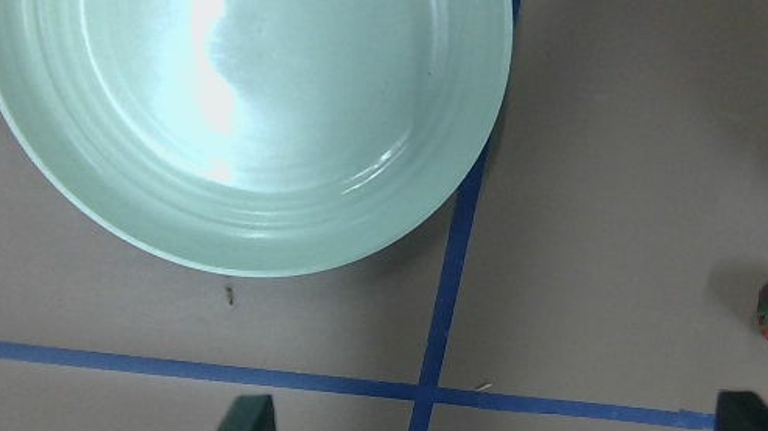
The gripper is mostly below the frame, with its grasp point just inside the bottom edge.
Input: Relative to the gripper, is the plate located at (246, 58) on the left? (yes/no)
Output: yes
Input: How far forward must the end effector still travel before its fingertips draw level with the plate (inches)? No need to be exact.
Output: 6 in
